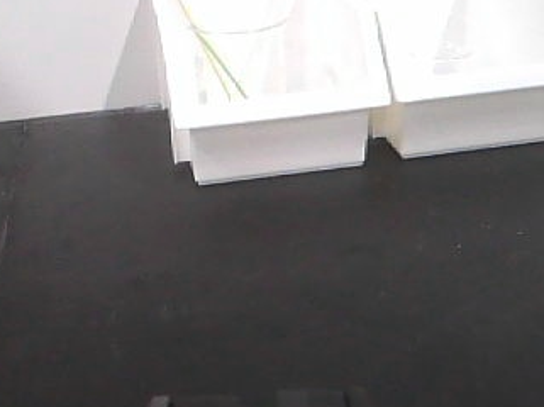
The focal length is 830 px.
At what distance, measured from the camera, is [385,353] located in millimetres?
423

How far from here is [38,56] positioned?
0.778 m

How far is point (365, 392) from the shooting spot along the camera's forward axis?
1.301 ft

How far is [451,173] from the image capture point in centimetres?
62.1

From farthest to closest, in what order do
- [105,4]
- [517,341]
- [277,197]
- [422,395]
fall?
[105,4] > [277,197] > [517,341] > [422,395]

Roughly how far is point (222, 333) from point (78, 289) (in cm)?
10.5

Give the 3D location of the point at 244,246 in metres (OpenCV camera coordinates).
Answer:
(-0.017, 0.028, 0.536)

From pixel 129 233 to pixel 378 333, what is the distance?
202 mm

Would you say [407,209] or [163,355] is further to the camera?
[407,209]

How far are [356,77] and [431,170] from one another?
90 mm

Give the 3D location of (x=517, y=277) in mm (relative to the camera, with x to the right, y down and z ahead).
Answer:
(141, 43, 485)

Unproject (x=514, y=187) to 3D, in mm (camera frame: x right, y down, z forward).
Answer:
(170, -11, 593)

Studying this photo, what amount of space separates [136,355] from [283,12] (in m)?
0.444

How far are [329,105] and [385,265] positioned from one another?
0.468 ft

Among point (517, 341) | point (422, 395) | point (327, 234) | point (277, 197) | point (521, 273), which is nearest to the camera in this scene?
point (422, 395)

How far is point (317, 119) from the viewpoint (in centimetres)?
61.4

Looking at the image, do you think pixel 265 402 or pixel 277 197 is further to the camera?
pixel 277 197

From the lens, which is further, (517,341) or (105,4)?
(105,4)

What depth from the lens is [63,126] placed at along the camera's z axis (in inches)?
30.34

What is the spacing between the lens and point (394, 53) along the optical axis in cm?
61.4

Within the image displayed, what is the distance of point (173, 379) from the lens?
0.415m

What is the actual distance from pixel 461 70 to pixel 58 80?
0.380 m

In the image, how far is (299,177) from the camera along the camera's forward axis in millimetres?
631
